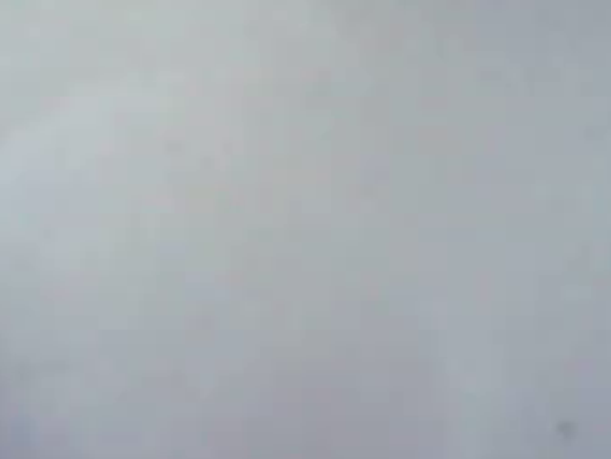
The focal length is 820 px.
- What's the camera depth reading for the spot at <46, 438>?
- 0.220 metres
- Distance of the spot at <115, 399> from the lens?
- 0.216 metres
- The spot at <26, 84> and the spot at <77, 377>: which is further from the camera?
- the spot at <77, 377>
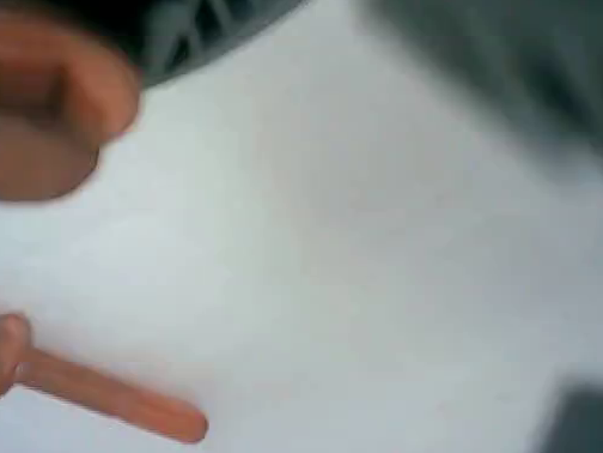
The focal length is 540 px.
- What's the camera depth reading for the spot at <397, 433>?
- 0.203 metres
- Distance of the spot at <351, 433> from the lens?
- 0.205 metres
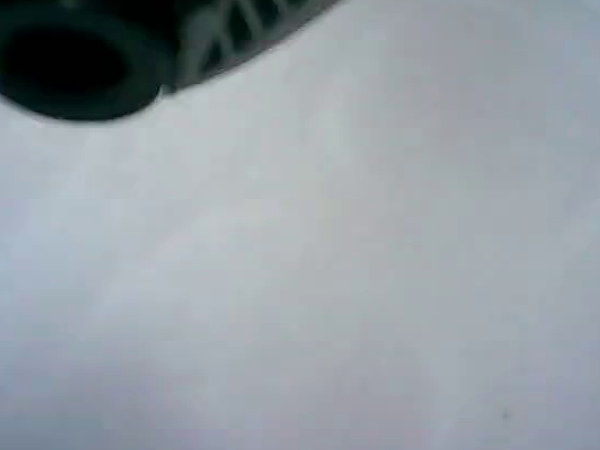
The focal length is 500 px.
- What's the camera depth reading for the spot at <60, 182>?
- 0.189 metres
- Distance of the spot at <26, 351> from the lens?
- 0.213 metres
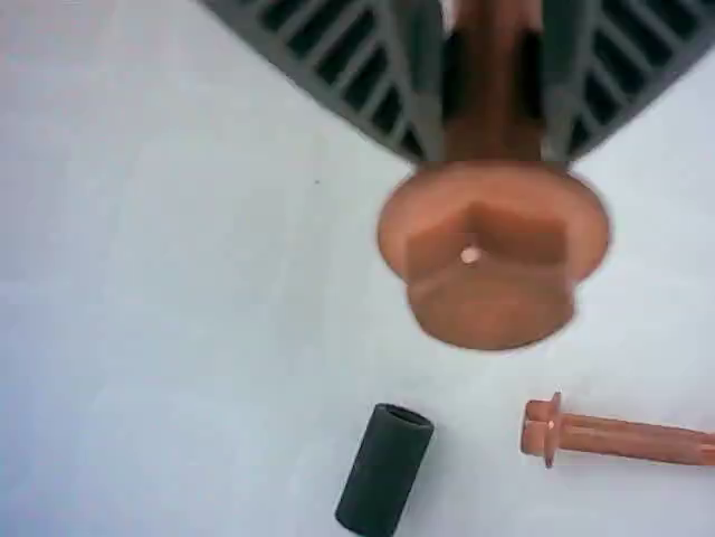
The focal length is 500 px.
- What's the camera depth reading for the loose black sleeve located at <385, 470>?
- 0.272 metres
- Distance of the spot at <73, 351> from the lens?
- 0.286 metres
